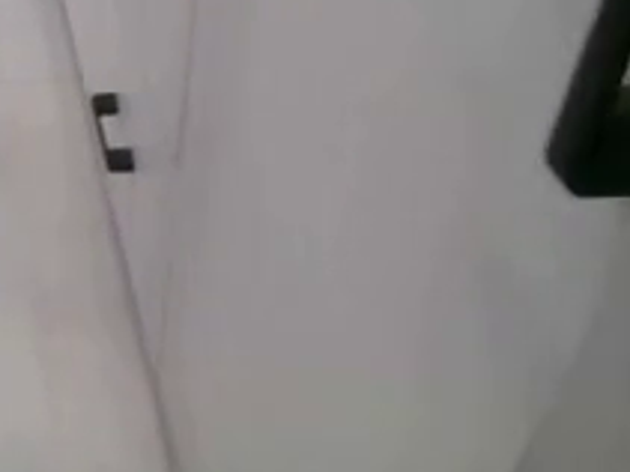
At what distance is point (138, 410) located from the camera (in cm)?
85.3

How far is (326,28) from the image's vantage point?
0.346 meters

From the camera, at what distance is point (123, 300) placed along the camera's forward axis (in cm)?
94.6

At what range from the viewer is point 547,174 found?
0.727 ft

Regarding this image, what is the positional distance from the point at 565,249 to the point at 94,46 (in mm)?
796

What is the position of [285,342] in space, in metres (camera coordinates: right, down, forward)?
(-0.014, 0.045, 0.419)

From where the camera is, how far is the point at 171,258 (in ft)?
2.147

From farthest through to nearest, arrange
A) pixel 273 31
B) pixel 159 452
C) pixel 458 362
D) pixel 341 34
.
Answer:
1. pixel 159 452
2. pixel 273 31
3. pixel 341 34
4. pixel 458 362

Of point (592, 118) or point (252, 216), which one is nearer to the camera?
point (592, 118)

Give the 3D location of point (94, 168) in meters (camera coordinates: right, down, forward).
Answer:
(-0.250, -0.075, 1.077)

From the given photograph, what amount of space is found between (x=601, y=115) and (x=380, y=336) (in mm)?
150

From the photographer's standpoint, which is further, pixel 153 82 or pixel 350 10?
pixel 153 82

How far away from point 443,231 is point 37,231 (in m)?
0.798

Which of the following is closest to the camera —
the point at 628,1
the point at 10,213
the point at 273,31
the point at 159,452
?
the point at 628,1

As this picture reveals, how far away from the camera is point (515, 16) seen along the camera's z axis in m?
0.229

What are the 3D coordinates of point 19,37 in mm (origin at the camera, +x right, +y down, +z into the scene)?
(-386, -258, 1236)

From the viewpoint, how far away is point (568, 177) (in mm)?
188

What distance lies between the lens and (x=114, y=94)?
84.0cm

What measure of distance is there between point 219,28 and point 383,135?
0.210 m

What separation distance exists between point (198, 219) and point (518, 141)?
35.3 cm

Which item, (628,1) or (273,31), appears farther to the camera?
(273,31)

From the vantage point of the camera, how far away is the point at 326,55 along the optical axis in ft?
1.142
